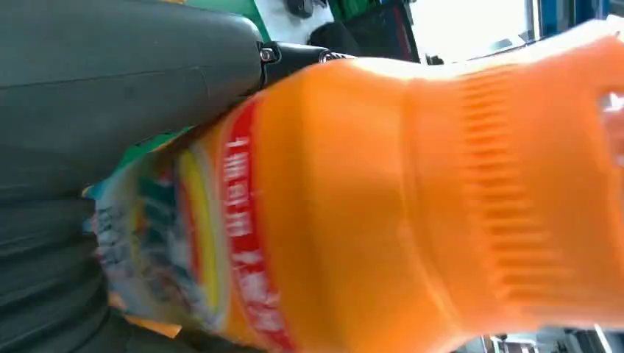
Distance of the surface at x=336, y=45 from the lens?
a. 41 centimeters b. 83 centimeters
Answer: b.
